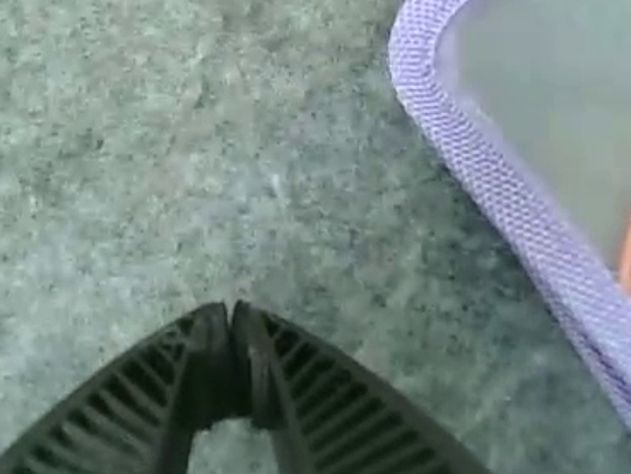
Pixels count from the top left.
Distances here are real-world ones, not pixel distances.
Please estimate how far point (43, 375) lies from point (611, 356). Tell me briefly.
Around 4.2 inches, point to point.
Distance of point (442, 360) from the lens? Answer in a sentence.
I'd say 6.2 inches.
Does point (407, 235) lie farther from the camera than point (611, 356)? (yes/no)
Yes
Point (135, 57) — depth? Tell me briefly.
Close to 6.6 inches.
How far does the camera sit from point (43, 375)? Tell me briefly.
Maybe 5.9 inches.
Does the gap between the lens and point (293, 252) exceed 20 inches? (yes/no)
No
